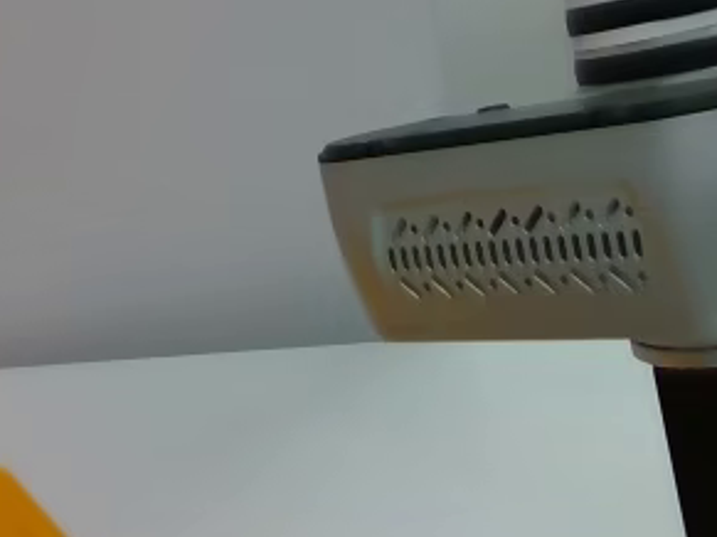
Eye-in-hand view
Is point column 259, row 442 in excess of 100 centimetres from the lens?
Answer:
nope
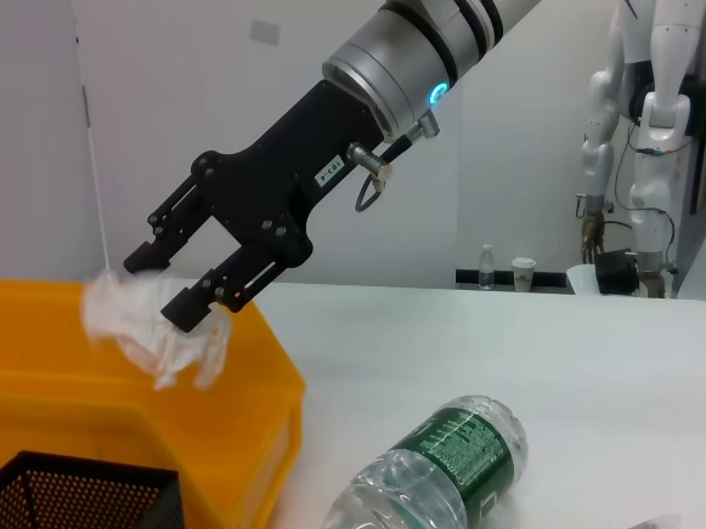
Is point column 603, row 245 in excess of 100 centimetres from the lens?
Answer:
yep
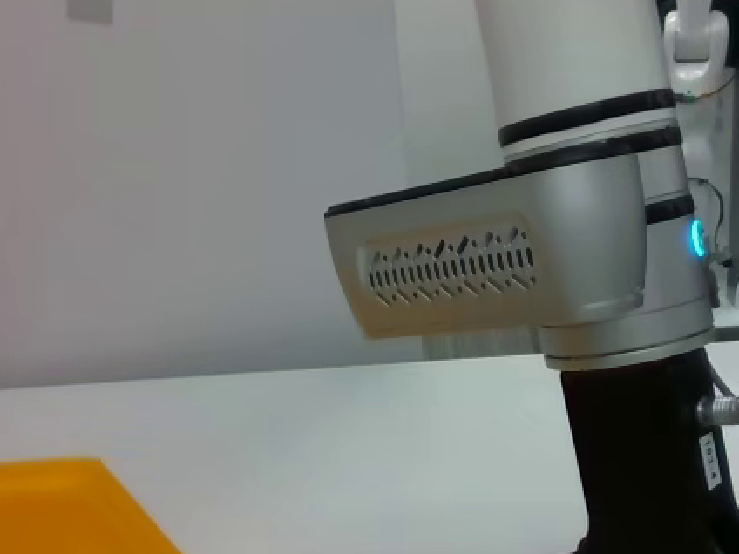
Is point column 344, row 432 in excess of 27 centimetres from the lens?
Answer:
yep
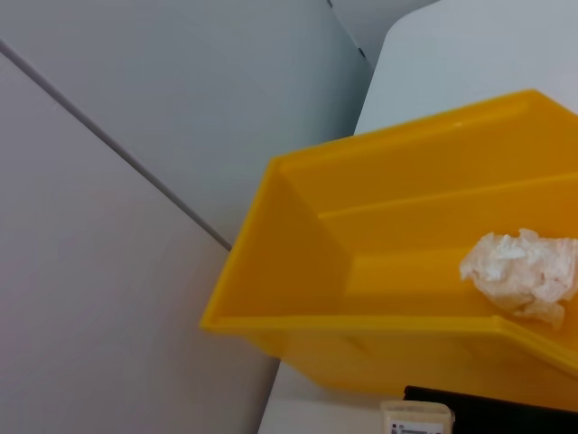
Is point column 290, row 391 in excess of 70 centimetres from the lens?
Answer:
nope
